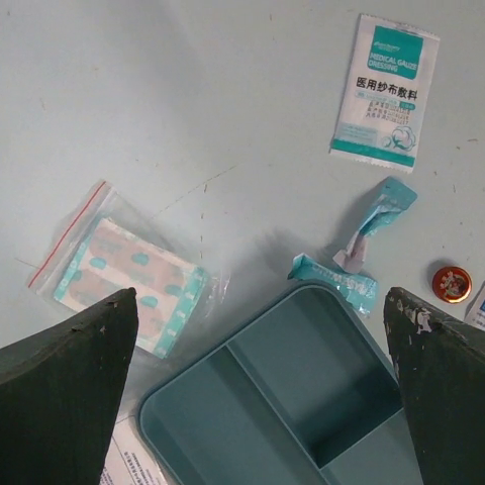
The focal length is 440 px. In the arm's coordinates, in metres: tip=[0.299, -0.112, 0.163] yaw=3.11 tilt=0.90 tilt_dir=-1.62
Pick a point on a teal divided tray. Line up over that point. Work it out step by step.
Teal divided tray: pixel (280, 413)
Spot straight below the gripper: (257, 276)
Offset right in the picture ≈ 0.015 m
Offset up in the picture ≈ -0.097 m
Picture right, in the arm's axes = (cos(yaw), sin(yaw)) = (cos(3.11), sin(3.11)) = (-1.000, 0.032)
Picture up, in the arm's axes = (-sin(yaw), cos(yaw)) = (-0.032, -1.000)
Move = offset right · picture right + offset up · picture up = 0.015 · (-1.000, 0.032) + (-0.097) · (-0.032, -1.000) = (-0.012, 0.097) m
New position = tip + move = (0.299, -0.112) + (-0.012, 0.097) = (0.287, -0.015) m
Distance to move = √((-0.012)² + 0.097²) = 0.098 m
Lined up already (within 0.02 m)? 0.098 ≥ 0.02, so no
